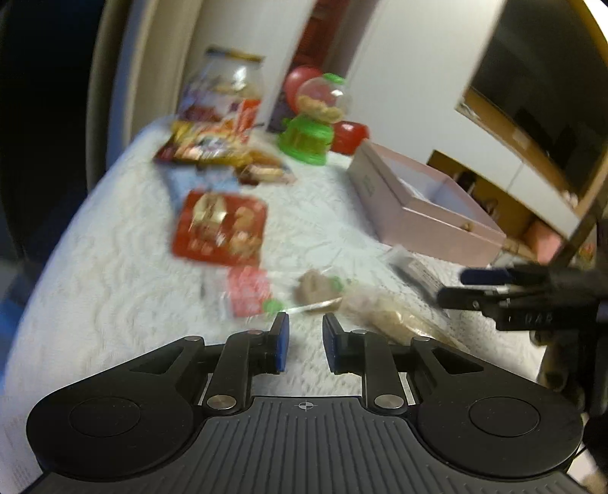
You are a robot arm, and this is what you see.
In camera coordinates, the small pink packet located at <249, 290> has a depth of 19.5 centimetres.
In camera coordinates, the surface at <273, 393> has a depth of 14.7 centimetres.
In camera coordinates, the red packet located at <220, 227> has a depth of 21.4 centimetres.
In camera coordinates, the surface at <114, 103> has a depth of 42.9 centimetres.
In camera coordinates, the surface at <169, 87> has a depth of 51.4 centimetres.
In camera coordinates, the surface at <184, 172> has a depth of 26.3 centimetres.
